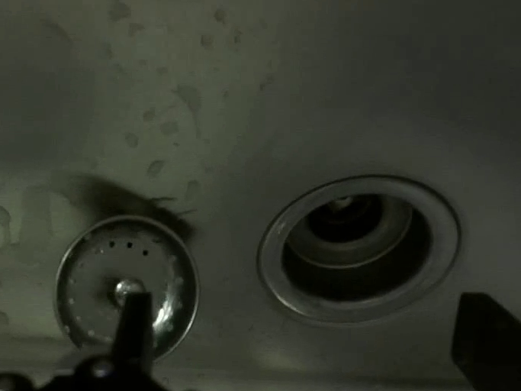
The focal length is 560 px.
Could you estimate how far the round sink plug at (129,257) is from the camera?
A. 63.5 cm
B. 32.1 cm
B
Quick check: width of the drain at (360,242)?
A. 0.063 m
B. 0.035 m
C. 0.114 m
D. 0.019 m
C
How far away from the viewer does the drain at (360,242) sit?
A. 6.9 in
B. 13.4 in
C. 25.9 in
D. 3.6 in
B
